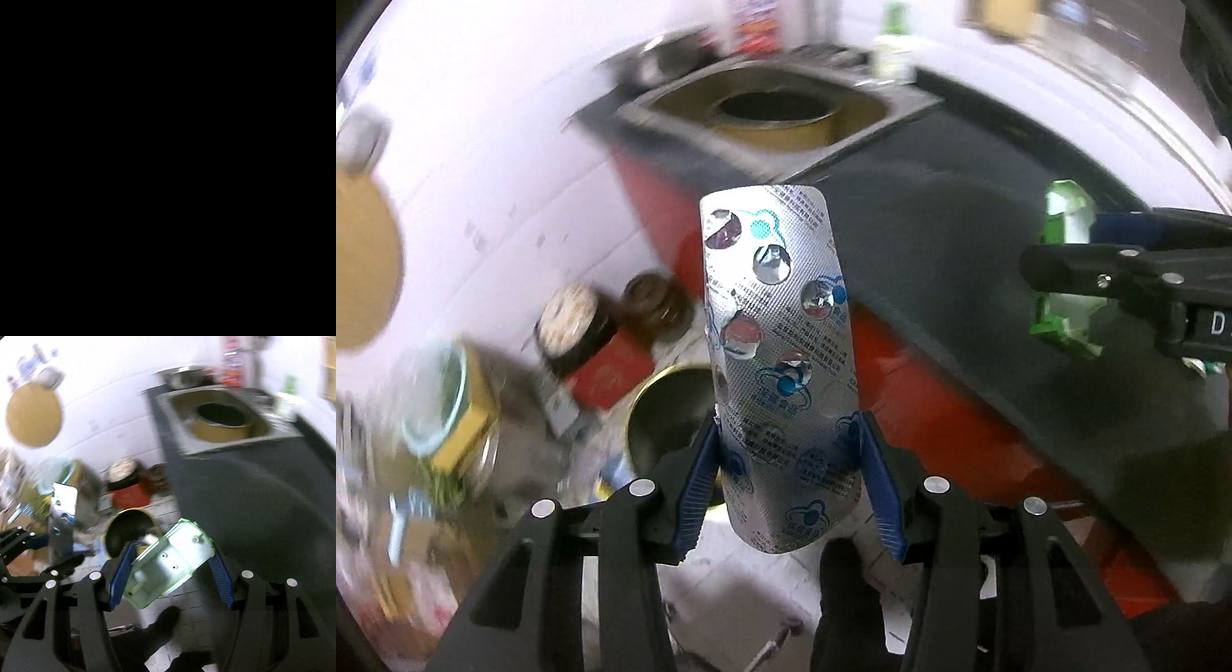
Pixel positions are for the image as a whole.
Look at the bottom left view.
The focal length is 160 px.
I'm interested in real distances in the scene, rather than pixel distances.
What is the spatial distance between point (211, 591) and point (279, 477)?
282 mm

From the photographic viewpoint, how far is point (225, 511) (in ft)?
0.94

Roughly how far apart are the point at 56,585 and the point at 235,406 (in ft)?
2.51

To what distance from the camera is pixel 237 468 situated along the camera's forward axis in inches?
13.02

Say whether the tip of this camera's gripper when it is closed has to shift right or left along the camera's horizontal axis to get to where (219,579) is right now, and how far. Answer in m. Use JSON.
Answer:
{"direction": "right", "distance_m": 0.027}

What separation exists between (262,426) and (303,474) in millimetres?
230

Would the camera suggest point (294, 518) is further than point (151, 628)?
No

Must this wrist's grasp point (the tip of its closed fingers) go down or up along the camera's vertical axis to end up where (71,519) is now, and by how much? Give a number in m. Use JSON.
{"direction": "up", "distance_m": 0.021}

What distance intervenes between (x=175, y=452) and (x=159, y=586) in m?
0.34

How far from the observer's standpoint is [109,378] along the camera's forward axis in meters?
0.64

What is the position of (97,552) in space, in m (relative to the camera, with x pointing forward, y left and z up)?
(1.011, 0.502, -0.343)

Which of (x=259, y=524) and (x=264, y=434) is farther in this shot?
(x=264, y=434)

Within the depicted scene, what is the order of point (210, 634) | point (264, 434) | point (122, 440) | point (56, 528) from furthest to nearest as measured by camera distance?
point (122, 440) → point (264, 434) → point (210, 634) → point (56, 528)

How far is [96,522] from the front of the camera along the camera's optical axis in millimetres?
1199

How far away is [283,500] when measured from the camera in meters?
0.27

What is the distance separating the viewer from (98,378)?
61.7cm

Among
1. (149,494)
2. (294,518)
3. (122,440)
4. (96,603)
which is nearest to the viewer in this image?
(96,603)

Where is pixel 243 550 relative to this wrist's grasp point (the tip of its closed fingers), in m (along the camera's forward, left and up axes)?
(0.112, -0.124, -0.042)

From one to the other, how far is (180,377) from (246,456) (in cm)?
52.9

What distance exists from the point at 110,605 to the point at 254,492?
317 mm

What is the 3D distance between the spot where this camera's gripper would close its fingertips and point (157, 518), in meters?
1.05

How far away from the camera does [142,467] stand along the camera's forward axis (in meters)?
1.18

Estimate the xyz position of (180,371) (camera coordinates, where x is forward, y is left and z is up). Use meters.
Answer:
(0.530, -0.054, 0.598)

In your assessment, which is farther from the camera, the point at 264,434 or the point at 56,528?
the point at 264,434

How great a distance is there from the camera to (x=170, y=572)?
4.20 inches

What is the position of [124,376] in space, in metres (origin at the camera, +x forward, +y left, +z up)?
(0.654, 0.246, 0.713)

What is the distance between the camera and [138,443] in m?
1.07
